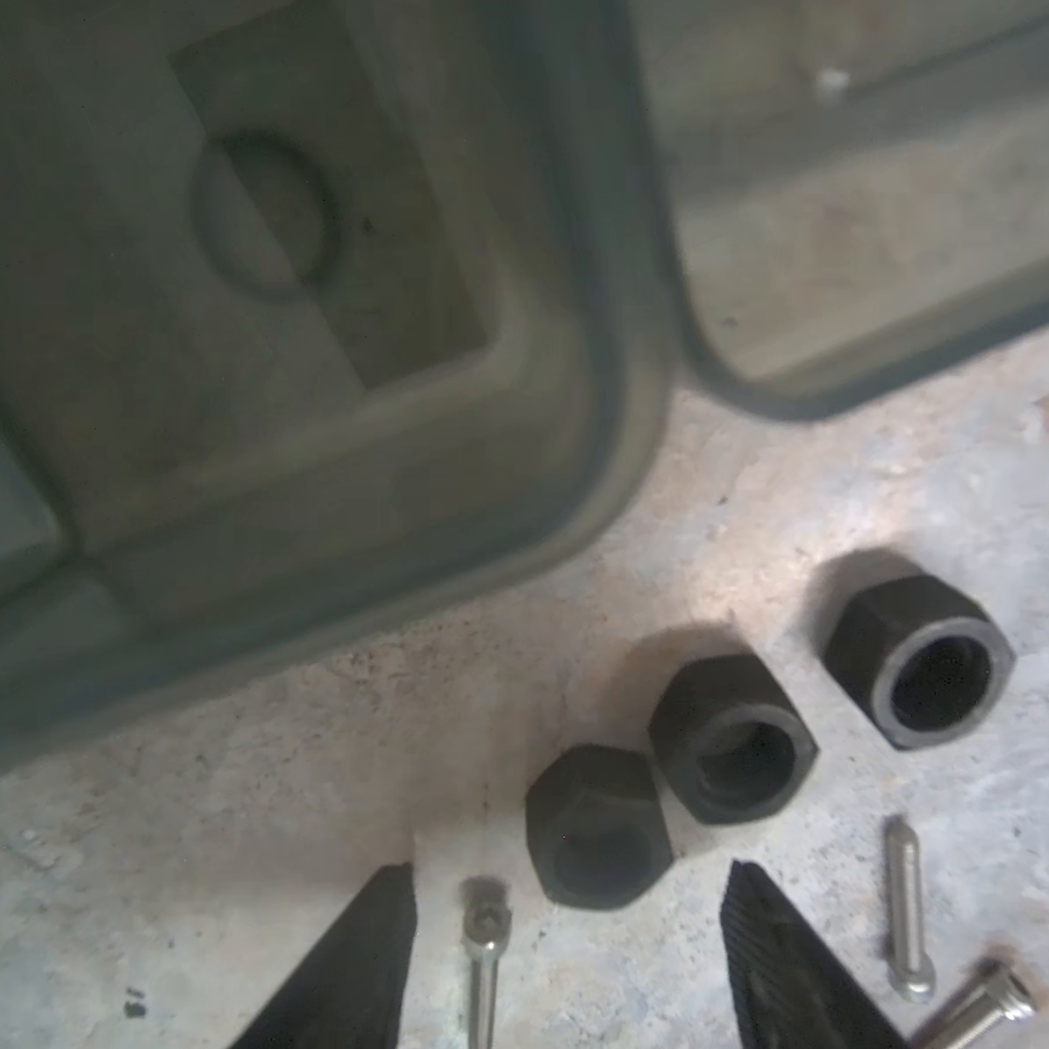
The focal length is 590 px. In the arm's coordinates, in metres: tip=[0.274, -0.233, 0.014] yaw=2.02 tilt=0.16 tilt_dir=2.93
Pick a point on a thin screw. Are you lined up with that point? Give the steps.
Thin screw: at (485, 936)
Spot straight below the gripper: (573, 889)
Error right in the image ≈ -0.015 m
Error up in the image ≈ -0.014 m
Image right, in the arm's axes = (cos(yaw), sin(yaw)) = (cos(2.02), sin(2.02)) = (-0.434, 0.901)
Image up, in the arm's axes = (-sin(yaw), cos(yaw)) = (-0.901, -0.434)
Move = error right × image right + error up × image up = -0.015 × (-0.434, 0.901) + (-0.014) × (-0.901, -0.434) = (0.019, -0.007) m
Goal = tip + move = (0.274, -0.233) + (0.019, -0.007) = (0.293, -0.240) m
Length of the move = √(0.019² + (-0.007)²) = 0.02025 m
Lined up (within 0.02 m)? 0.02025 ≥ 0.02, so no
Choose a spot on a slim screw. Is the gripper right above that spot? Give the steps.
Slim screw: at (906, 907)
Spot straight below the gripper: (573, 889)
Error right in the image ≈ 0.063 m
Error up in the image ≈ -0.016 m
Image right, in the arm's axes = (cos(yaw), sin(yaw)) = (cos(2.02), sin(2.02)) = (-0.434, 0.901)
Image up, in the arm's axes = (-sin(yaw), cos(yaw)) = (-0.901, -0.434)
Move = error right × image right + error up × image up = 0.063 × (-0.434, 0.901) + (-0.016) × (-0.901, -0.434) = (-0.013, 0.064) m
Goal = tip + move = (0.274, -0.233) + (-0.013, 0.064) = (0.261, -0.169) m
Length of the move = √((-0.013)² + 0.064²) = 0.065 m
Lined up (within 0.02 m)? 0.065 ≥ 0.02, so no
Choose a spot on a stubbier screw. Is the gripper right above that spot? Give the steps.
Stubbier screw: at (978, 1003)
Spot straight below the gripper: (573, 889)
Error right in the image ≈ 0.086 m
Error up in the image ≈ -0.045 m
Image right, in the arm's axes = (cos(yaw), sin(yaw)) = (cos(2.02), sin(2.02)) = (-0.434, 0.901)
Image up, in the arm's axes = (-sin(yaw), cos(yaw)) = (-0.901, -0.434)
Move = error right × image right + error up × image up = 0.086 × (-0.434, 0.901) + (-0.045) × (-0.901, -0.434) = (0.003, 0.097) m
Goal = tip + move = (0.274, -0.233) + (0.003, 0.097) = (0.277, -0.136) m
Length of the move = √(0.003² + 0.097²) = 0.097 m
Lined up (within 0.02 m)? 0.097 ≥ 0.02, so no
